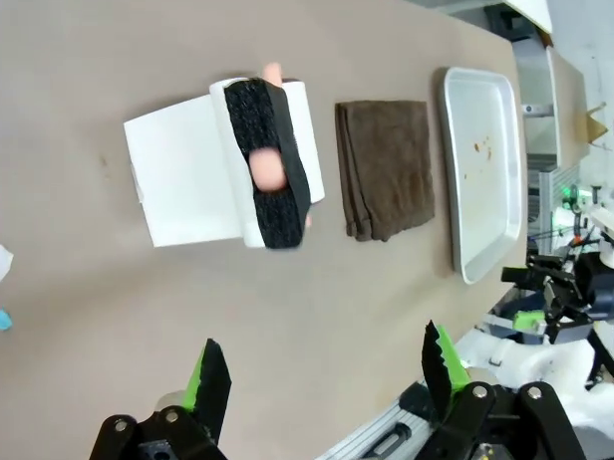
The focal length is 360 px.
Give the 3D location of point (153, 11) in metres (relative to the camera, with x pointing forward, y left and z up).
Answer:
(0.248, 0.129, 0.188)

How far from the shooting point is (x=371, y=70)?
41.2 centimetres

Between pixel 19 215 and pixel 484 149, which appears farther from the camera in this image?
pixel 484 149

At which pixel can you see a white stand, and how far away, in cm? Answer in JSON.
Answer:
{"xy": [185, 183], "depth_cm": 24.9}

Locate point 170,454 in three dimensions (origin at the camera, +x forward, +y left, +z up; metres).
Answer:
(0.091, 0.043, -0.069)

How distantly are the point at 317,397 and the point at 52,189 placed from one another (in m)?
0.369

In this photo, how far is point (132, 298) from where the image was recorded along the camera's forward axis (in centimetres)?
26.7

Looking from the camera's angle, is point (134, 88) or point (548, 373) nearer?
point (134, 88)

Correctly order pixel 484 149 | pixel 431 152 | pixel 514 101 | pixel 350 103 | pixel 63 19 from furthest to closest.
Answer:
pixel 514 101, pixel 484 149, pixel 431 152, pixel 350 103, pixel 63 19

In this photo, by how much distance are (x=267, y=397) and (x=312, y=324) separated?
0.098 metres

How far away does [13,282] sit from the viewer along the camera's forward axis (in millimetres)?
203

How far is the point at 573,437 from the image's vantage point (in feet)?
0.209

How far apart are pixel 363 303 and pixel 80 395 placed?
0.338 metres

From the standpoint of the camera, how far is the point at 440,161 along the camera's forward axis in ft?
1.728

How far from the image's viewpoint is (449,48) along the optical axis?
0.526 meters

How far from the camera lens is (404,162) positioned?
455 millimetres

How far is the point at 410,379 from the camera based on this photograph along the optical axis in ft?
1.801

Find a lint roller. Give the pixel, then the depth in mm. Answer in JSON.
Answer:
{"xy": [270, 173], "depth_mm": 162}

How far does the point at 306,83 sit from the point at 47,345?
34.3cm
